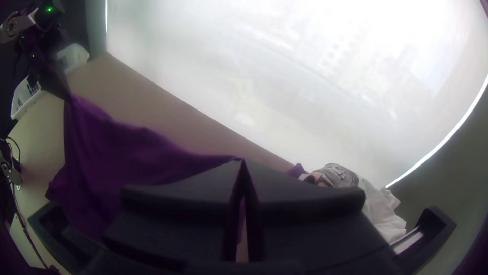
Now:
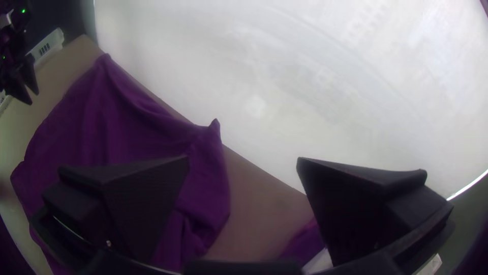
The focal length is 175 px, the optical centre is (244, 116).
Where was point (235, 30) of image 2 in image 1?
[230, 57]
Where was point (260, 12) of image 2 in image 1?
[247, 46]
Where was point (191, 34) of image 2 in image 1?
[199, 59]
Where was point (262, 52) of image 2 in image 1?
[249, 72]
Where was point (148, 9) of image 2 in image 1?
[163, 37]
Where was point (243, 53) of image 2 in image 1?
[236, 73]
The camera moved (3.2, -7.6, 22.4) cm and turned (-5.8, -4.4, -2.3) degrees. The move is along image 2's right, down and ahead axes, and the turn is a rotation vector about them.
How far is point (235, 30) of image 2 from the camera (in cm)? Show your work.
Match in image 1: (230, 57)
Lens distortion: too large to triangulate
Estimated depth ≈ 41.7 cm
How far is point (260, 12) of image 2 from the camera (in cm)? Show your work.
Match in image 1: (247, 46)
Lens distortion: too large to triangulate
Estimated depth ≈ 37.0 cm
